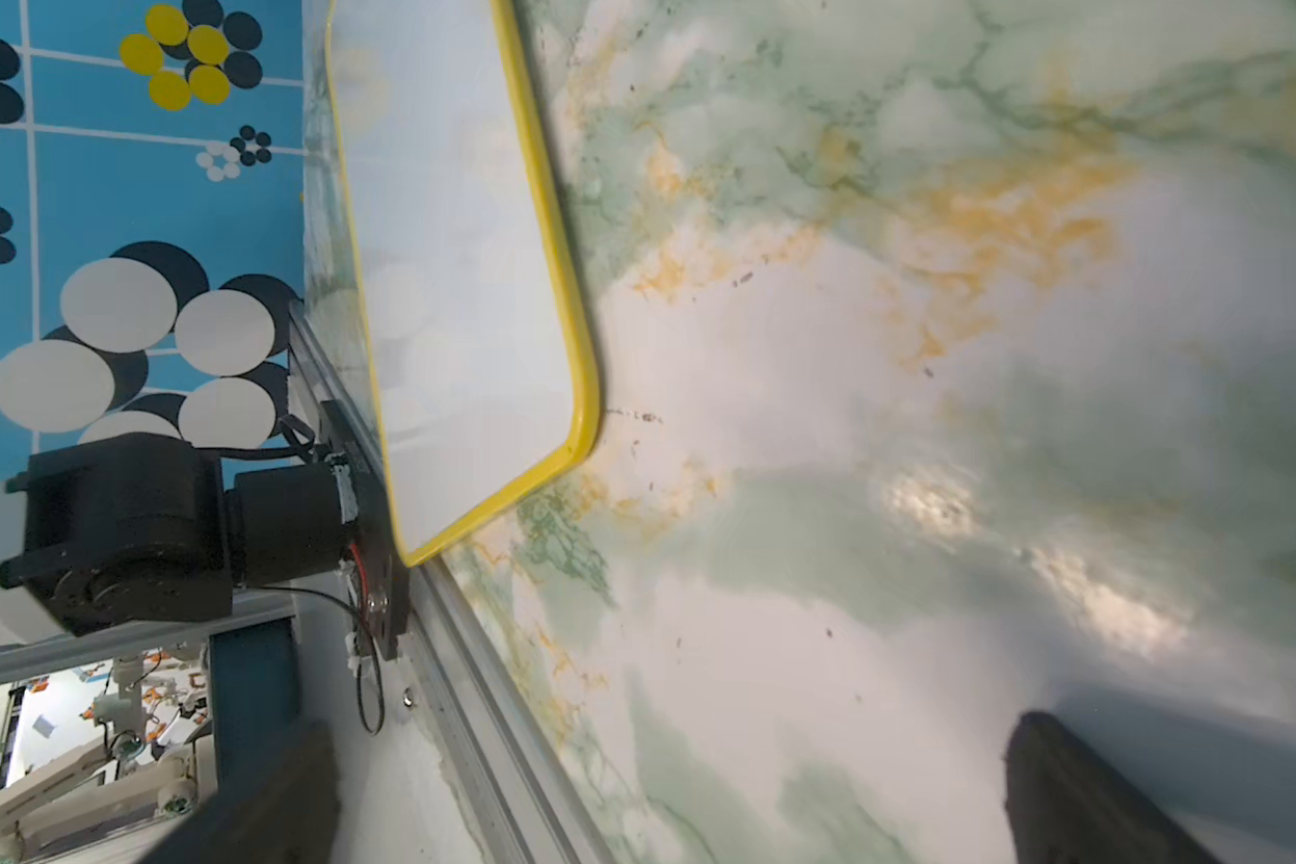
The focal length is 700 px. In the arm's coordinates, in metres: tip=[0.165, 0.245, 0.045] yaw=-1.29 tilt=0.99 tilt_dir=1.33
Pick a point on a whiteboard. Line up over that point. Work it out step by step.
Whiteboard: pixel (480, 358)
Going straight down, the gripper lands at: (849, 670)
Gap right in the image ≈ -0.147 m
Gap up in the image ≈ 0.047 m
Image right, in the arm's axes = (cos(yaw), sin(yaw)) = (cos(-1.29), sin(-1.29)) = (0.277, -0.961)
Image up, in the arm's axes = (-sin(yaw), cos(yaw)) = (0.961, 0.277)
Move = gap right * image right + gap up * image up = -0.147 * (0.277, -0.961) + 0.047 * (0.961, 0.277) = (0.004, 0.154) m
Target = tip + move = (0.165, 0.245) + (0.004, 0.154) = (0.169, 0.399) m
Distance to move = sqrt(0.004^2 + 0.154^2) = 0.154 m
Already lined up (within 0.02 m)? 0.154 >= 0.02, so no
